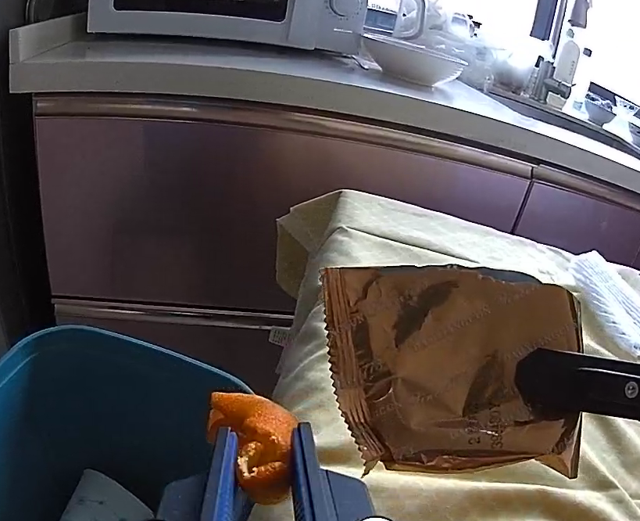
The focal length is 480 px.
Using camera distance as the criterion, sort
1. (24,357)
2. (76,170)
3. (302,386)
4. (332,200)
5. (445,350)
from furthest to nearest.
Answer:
(76,170) > (332,200) > (24,357) > (302,386) > (445,350)

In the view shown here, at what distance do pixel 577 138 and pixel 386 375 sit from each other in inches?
31.62

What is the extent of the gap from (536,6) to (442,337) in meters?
1.435

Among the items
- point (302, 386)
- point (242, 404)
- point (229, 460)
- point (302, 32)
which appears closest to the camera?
point (229, 460)

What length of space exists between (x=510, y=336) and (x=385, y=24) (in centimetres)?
103.3

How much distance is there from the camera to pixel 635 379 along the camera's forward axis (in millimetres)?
128

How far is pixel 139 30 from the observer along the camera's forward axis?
66.3cm

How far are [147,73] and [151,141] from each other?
0.090m

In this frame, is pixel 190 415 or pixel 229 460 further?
pixel 190 415

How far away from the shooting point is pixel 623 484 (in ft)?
0.739

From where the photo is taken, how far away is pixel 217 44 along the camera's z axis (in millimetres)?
716

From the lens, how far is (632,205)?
754 millimetres

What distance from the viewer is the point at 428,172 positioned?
0.662 meters

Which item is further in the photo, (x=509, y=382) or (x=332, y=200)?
(x=332, y=200)

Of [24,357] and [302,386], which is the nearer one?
[302,386]

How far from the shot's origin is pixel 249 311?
2.417ft

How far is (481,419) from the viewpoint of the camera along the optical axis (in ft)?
0.501

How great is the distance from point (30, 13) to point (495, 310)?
67.0 centimetres

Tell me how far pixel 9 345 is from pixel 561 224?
895 millimetres

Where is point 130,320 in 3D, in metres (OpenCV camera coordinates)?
(-0.294, 0.089, 0.703)

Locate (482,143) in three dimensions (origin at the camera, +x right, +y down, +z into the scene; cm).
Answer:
(23.8, -17.2, 66.1)

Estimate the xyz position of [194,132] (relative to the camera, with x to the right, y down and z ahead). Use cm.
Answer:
(-15.2, -16.3, 57.7)

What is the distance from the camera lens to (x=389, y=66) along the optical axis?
740mm
